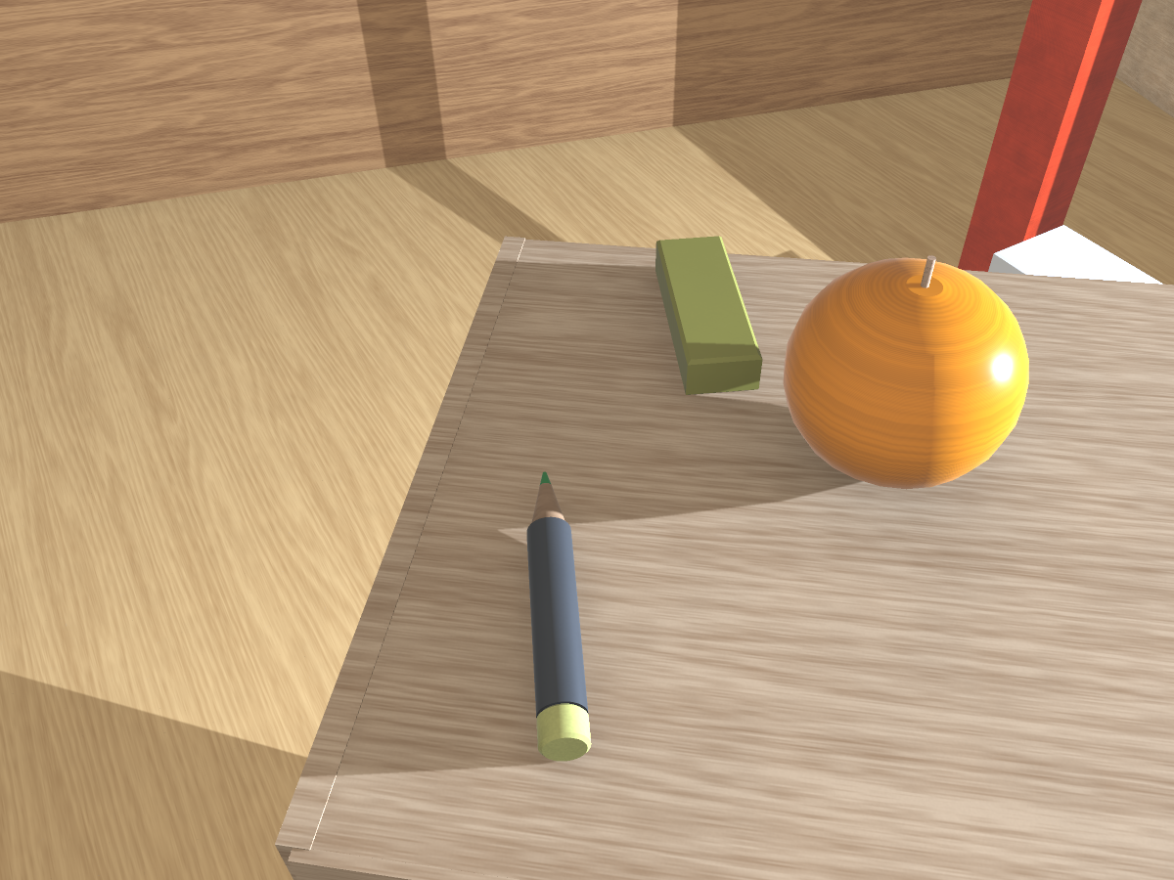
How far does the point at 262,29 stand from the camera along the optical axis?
299.8cm

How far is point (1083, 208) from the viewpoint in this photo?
313.1cm

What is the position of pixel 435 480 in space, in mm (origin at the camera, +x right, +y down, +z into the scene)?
(-53, 14, 357)

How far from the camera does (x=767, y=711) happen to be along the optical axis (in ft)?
0.954

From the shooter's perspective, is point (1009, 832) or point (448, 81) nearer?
point (1009, 832)

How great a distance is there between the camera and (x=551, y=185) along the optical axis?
329.1cm

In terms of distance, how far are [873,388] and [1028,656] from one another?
0.091 metres

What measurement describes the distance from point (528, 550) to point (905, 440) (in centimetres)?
12.0

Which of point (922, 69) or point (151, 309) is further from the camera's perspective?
point (922, 69)

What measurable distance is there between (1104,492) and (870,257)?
9.034 feet

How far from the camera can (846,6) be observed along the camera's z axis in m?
3.409

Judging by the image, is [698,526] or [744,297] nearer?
[698,526]

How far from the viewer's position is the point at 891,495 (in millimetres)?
349

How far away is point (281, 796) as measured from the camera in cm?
182.2

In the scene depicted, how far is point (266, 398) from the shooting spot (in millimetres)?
2583

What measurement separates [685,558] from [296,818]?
138 mm

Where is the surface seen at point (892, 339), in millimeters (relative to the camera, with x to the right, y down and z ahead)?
(91, -30, 305)
